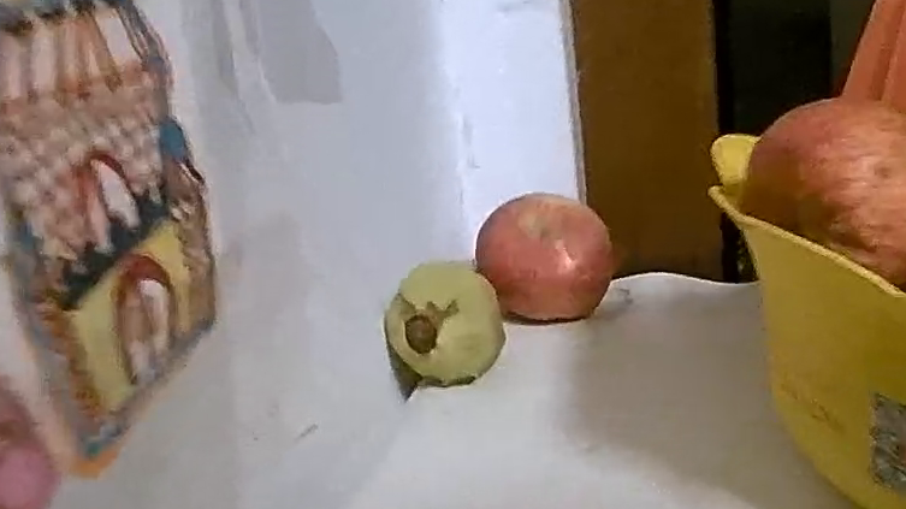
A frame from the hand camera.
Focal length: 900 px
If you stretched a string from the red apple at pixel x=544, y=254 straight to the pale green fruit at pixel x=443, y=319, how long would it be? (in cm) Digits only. 7.6
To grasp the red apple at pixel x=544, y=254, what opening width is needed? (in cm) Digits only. 6.7
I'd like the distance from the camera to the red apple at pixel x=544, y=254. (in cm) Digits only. 41.4
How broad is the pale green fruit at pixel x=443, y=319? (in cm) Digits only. 5.1
